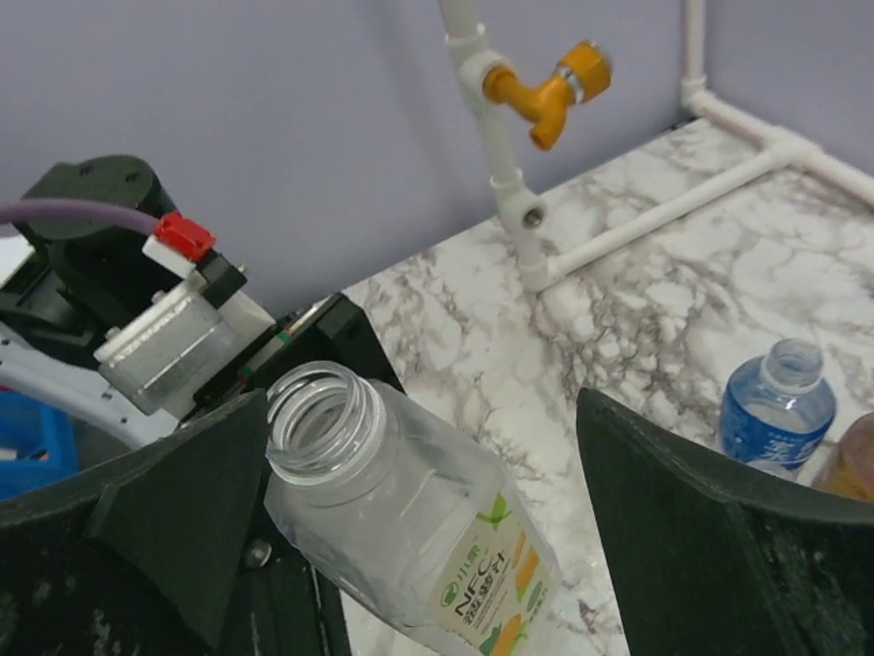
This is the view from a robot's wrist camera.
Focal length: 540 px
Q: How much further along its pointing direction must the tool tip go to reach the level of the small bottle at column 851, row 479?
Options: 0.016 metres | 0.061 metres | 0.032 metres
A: 0.061 metres
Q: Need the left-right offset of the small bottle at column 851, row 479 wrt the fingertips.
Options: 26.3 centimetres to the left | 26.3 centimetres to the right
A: 26.3 centimetres to the right
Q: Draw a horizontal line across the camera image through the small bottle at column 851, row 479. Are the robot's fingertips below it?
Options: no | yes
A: no
